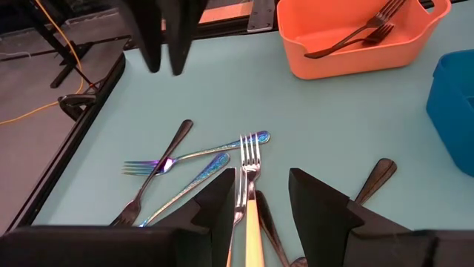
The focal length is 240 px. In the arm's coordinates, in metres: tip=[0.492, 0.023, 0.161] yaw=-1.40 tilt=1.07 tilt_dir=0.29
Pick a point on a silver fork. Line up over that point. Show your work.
Silver fork: pixel (249, 159)
Spot straight below the gripper: (287, 263)
Error right in the picture ≈ -0.032 m
Error up in the picture ≈ 0.124 m
Picture right, in the arm's axes = (cos(yaw), sin(yaw)) = (cos(-1.40), sin(-1.40)) = (0.170, -0.985)
Picture up, in the arm's axes = (-sin(yaw), cos(yaw)) = (0.985, 0.170)
Move = error right * picture right + error up * picture up = -0.032 * (0.170, -0.985) + 0.124 * (0.985, 0.170) = (0.117, 0.053) m
Target = tip + move = (0.492, 0.023) + (0.117, 0.053) = (0.609, 0.076) m
Distance to move = sqrt(0.117^2 + 0.053^2) = 0.128 m
Lined up already (within 0.02 m)? 0.128 >= 0.02, so no
